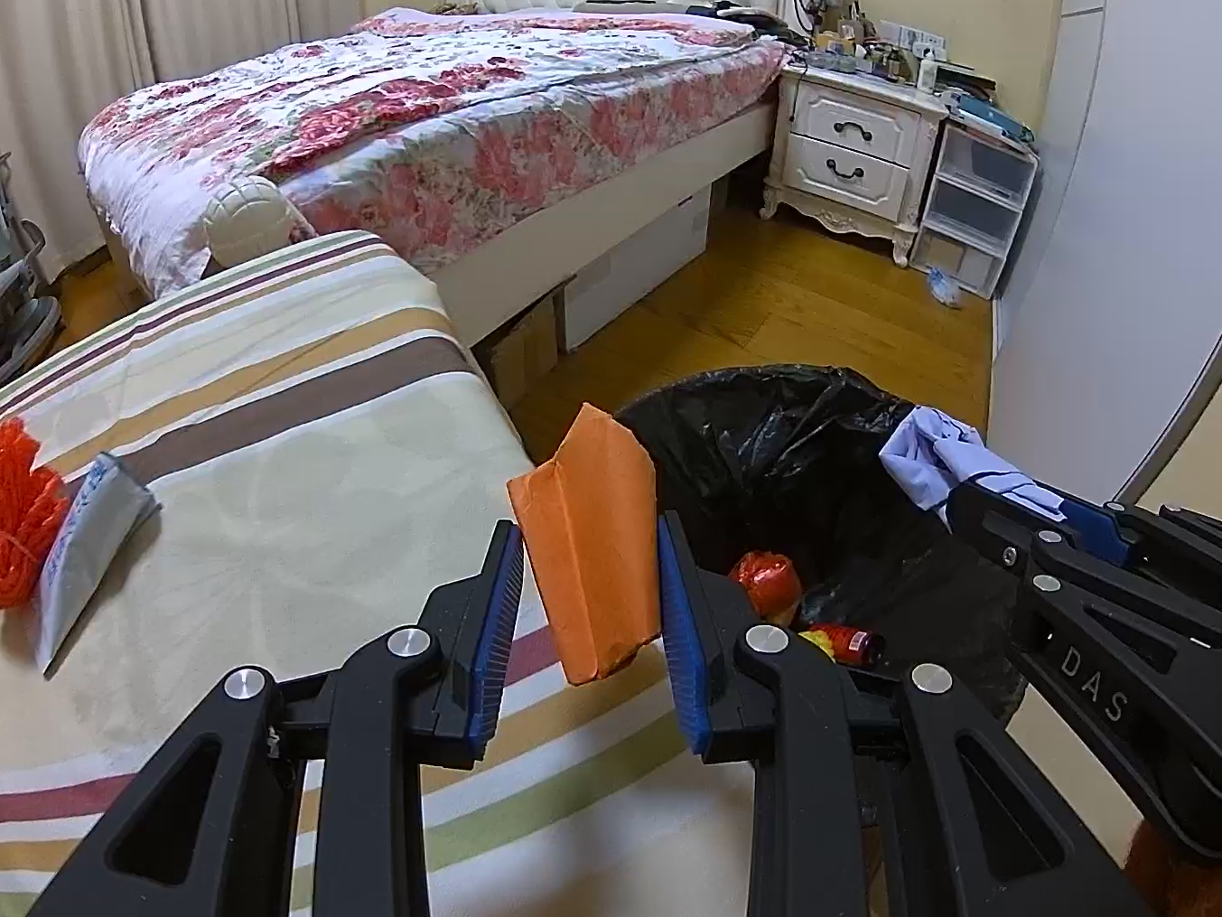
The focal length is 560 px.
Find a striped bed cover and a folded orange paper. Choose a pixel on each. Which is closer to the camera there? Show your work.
Striped bed cover: pixel (263, 425), depth ~ 20.9 cm
Folded orange paper: pixel (592, 543), depth ~ 10.6 cm
Depths: 10.6 < 20.9
Closer to the camera: folded orange paper
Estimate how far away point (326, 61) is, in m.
1.232
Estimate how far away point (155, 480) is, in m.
0.183
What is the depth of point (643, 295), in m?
1.380
